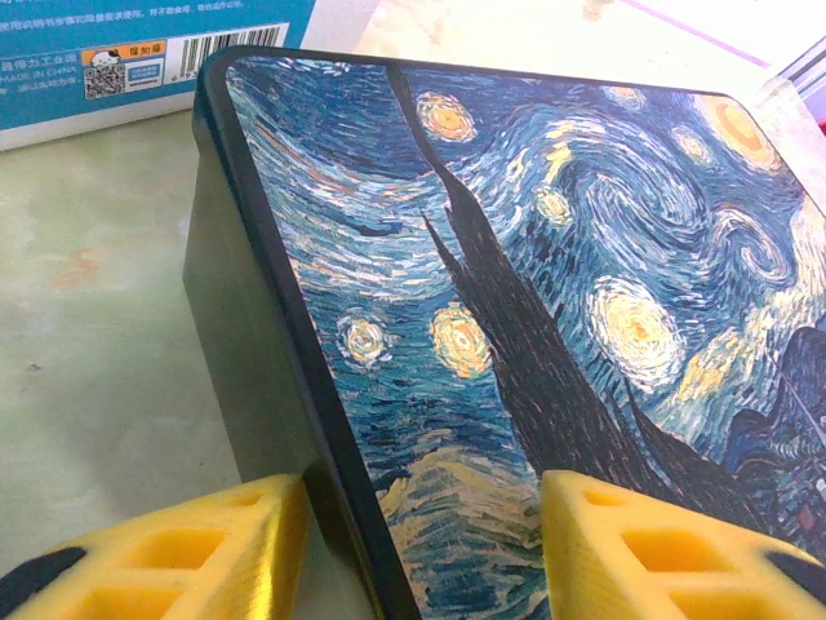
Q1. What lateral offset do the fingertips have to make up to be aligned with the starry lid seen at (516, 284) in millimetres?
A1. 21 mm right

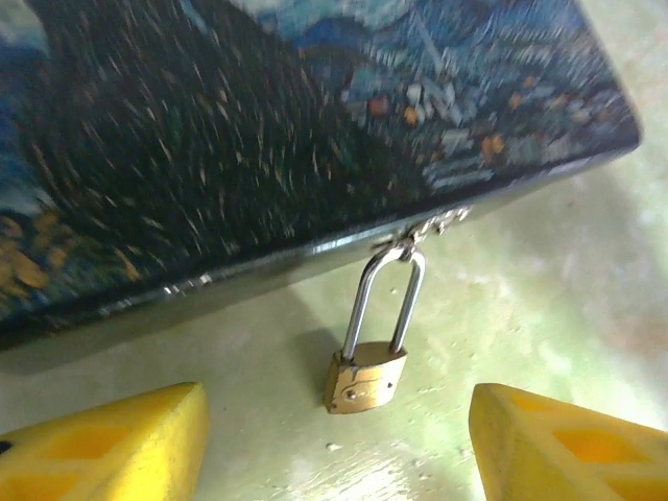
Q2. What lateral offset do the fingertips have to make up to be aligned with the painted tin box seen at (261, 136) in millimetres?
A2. 17 mm left

